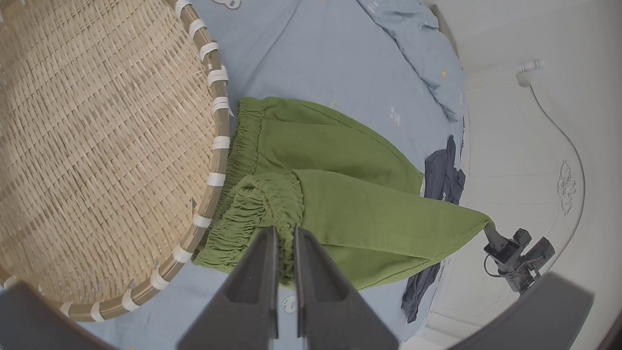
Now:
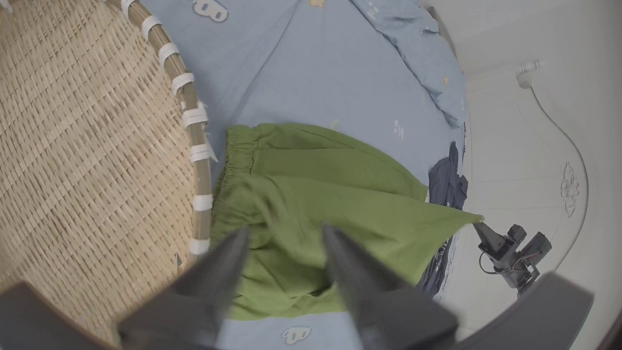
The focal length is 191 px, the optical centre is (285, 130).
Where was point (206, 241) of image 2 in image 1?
[222, 176]
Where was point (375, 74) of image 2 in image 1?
[373, 63]
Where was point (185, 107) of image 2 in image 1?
[211, 68]
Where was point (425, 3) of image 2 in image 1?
[427, 1]
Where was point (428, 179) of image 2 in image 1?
[424, 166]
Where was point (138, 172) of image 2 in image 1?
[160, 131]
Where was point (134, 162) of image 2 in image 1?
[157, 123]
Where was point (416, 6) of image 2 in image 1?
[416, 3]
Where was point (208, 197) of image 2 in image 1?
[227, 139]
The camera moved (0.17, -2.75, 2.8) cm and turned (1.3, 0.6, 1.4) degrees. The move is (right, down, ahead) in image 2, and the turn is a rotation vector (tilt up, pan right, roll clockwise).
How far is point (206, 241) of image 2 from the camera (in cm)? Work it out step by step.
In image 1: (222, 176)
Lens distortion: too large to triangulate
Depth: about 9.2 cm
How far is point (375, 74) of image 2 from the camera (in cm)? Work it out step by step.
In image 1: (373, 63)
Lens distortion: too large to triangulate
Depth: about 35.6 cm
